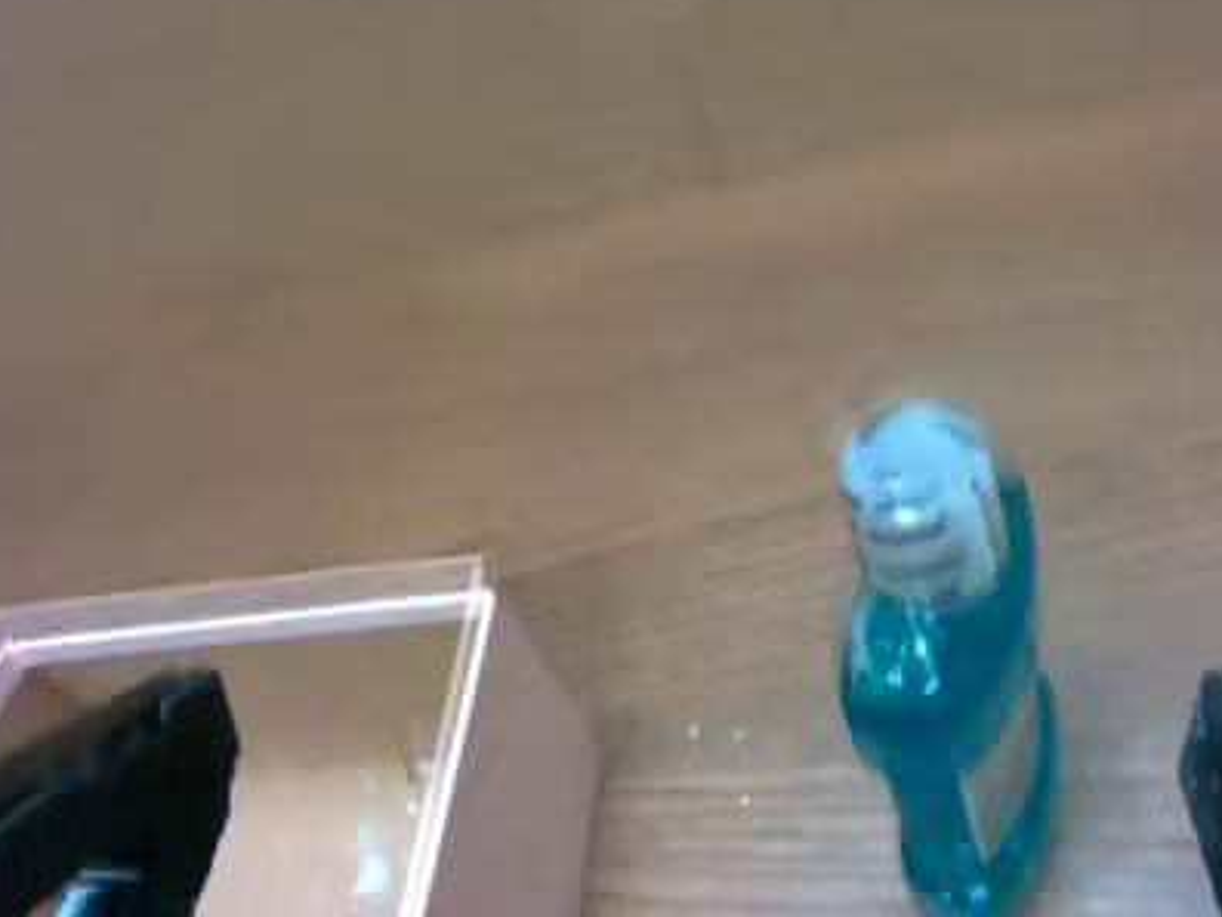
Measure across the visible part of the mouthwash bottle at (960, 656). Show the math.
True size ≈ 4.3 cm
Edge pixels: (840, 669), (1034, 649)
Apparent size = sqrt((1034 - 840)^2 + (669 - 649)^2) = 195 px
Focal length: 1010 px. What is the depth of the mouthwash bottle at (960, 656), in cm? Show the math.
Distance from the camera = focal length * true size / apparent size = 1010 * 4.3 / 195 = 22.3 cm
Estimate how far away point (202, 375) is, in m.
0.606
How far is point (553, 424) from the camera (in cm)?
48.9
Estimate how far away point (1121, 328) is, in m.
0.430
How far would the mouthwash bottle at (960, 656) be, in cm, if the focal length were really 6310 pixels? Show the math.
Distance from the camera = focal length * true size / apparent size = 6310 * 4.3 / 195 = 139.1 cm
